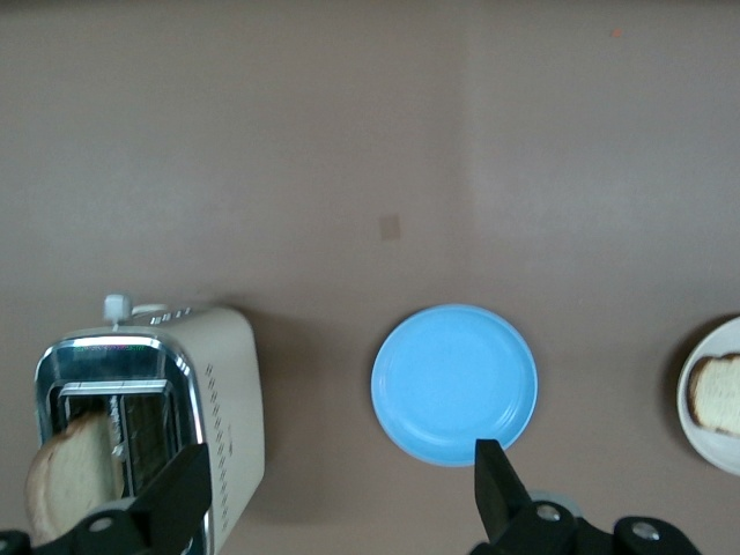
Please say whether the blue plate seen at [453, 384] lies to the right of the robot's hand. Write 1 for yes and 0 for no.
1
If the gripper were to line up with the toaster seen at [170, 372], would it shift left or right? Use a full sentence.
In the photo, the toaster seen at [170, 372] is found to the left of the gripper.
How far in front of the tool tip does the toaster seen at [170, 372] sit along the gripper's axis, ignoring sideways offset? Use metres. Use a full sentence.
Only counting the approach direction, the toaster seen at [170, 372] is forward of the fingertip plane by 0.224 metres.
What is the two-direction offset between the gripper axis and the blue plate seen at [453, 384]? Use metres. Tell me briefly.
Shift 0.108 metres to the right and 0.097 metres down.
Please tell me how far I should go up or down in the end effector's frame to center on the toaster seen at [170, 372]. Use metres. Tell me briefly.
The gripper should go 0.037 metres down.
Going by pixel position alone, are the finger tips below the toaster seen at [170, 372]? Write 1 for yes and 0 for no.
1.
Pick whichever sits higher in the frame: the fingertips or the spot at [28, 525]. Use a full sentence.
In the frame, the fingertips appear higher than the spot at [28, 525].
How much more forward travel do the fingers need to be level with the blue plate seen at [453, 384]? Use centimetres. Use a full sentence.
The axial distance from the jaws to the blue plate seen at [453, 384] is 38.0 centimetres.
